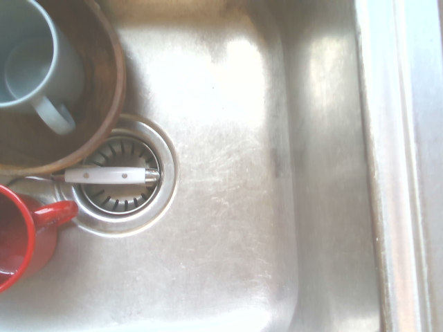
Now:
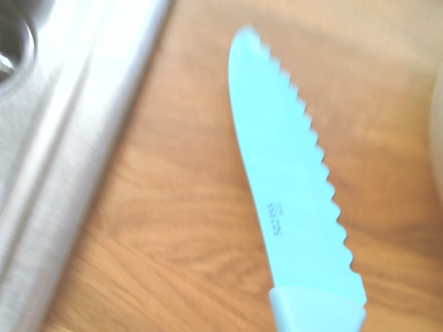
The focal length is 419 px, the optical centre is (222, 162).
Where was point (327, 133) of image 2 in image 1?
out of view
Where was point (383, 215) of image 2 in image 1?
out of view
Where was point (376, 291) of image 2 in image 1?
out of view
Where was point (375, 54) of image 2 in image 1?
out of view
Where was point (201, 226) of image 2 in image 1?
out of view
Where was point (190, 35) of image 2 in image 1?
out of view
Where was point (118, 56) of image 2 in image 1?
out of view
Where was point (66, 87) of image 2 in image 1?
[417, 226]
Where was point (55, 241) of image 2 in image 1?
out of view
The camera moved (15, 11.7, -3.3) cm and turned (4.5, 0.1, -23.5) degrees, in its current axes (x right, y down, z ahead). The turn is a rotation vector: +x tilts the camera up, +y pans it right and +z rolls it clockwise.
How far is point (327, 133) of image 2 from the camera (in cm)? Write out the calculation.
Match in image 1: out of view, so can't triangulate
Depth by eye ≈ 22.9 cm
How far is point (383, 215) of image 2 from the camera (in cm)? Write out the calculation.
Match in image 1: out of view, so can't triangulate
Depth by eye ≈ 22.5 cm
